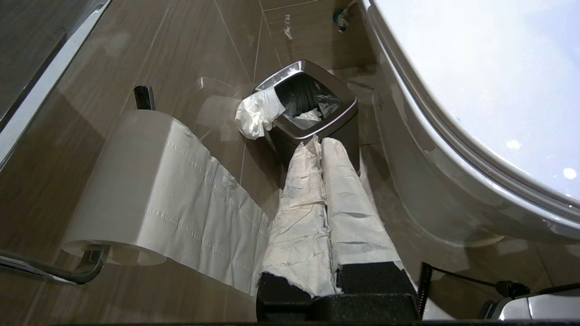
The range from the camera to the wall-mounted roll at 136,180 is 7.4 in.
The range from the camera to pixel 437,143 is 15.2 in.
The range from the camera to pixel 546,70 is 14.1 in.
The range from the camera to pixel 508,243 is 25.9 in.
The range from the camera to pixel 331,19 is 38.2 in.
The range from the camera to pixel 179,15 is 16.3 in.
